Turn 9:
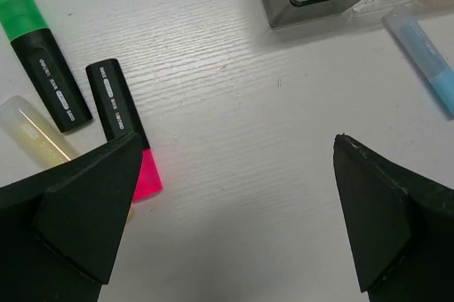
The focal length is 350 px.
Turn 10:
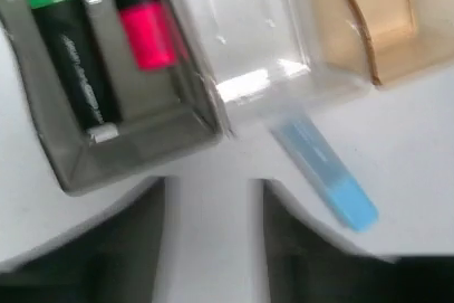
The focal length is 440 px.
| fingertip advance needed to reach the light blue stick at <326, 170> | 8.7 centimetres. |
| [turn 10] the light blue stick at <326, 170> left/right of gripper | Right. |
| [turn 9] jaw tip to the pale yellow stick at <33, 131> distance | 17.2 centimetres. |
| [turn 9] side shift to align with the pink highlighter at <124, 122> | Left by 8.5 centimetres. |
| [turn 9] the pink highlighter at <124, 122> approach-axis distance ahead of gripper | 6.7 centimetres. |
